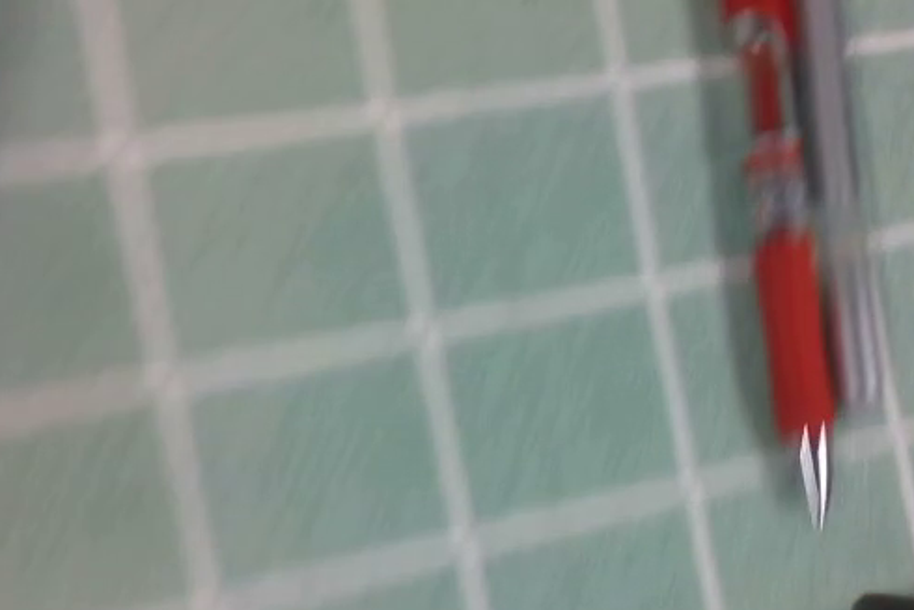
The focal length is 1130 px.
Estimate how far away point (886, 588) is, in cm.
25.5
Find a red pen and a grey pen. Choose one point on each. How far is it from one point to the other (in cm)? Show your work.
Red pen: pixel (808, 368), depth: about 24.6 cm
Grey pen: pixel (825, 83), depth: about 25.4 cm
Difference in the image plane: about 6.4 cm
Depth difference = 25.4 - 24.6 = 0.8 cm
Total distance = sqrt(difference in the image plane^2 + depth difference^2) = sqrt(6.4^2 + 0.8^2) = 6.4 cm
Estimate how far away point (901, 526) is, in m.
0.26
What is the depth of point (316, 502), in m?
0.23
